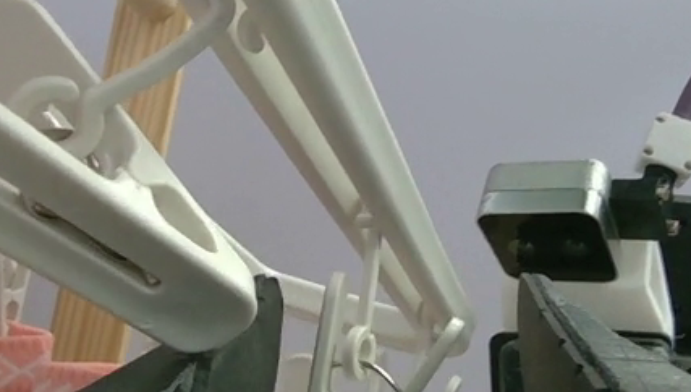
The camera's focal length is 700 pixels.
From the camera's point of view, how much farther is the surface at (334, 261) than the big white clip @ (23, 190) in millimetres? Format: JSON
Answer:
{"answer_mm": 579}
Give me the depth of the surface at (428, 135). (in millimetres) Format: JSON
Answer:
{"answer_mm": 654}
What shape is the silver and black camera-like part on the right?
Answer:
It is a box shape with rounded corners.
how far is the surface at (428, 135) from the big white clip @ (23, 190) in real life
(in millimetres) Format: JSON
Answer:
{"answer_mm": 596}
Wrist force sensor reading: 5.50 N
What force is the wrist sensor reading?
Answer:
5.50 N
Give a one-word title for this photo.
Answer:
Laundry
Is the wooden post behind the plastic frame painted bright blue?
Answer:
No, the post is a light, natural wood colour.
